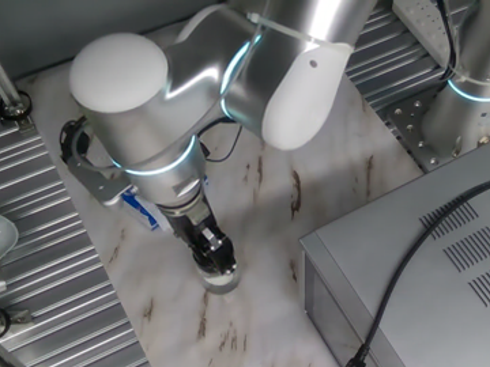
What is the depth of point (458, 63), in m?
1.05
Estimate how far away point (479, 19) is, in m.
0.96
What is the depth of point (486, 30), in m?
0.96
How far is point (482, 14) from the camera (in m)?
0.95
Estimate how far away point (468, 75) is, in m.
1.04
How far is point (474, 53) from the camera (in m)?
1.01
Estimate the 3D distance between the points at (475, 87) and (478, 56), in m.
0.07
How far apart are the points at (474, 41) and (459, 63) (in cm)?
5.8
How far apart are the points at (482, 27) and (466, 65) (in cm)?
8.0
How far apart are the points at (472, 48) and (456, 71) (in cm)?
6.5
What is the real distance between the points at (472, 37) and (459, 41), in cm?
3.8
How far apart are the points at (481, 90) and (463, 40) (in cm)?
9.4
